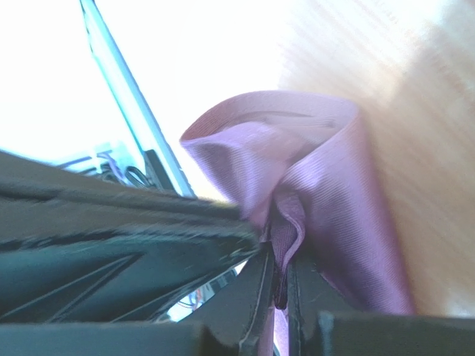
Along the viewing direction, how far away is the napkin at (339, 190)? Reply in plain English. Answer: The camera is 11.2 centimetres from the napkin at (339, 190).
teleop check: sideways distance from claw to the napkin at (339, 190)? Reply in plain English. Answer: Roughly 1.7 centimetres to the right.
